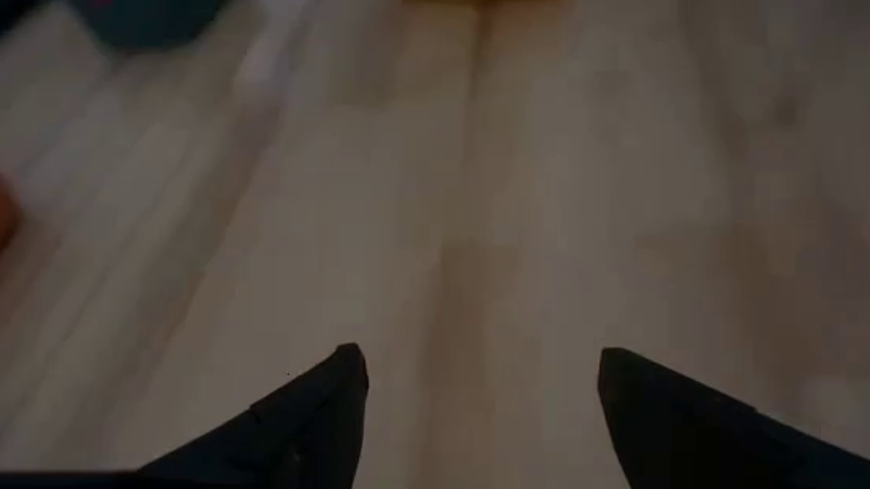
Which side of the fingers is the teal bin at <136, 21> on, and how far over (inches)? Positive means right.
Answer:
-9.0
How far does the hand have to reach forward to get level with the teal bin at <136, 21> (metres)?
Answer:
0.300
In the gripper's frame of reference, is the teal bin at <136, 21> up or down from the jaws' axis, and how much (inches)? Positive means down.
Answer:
-4.3
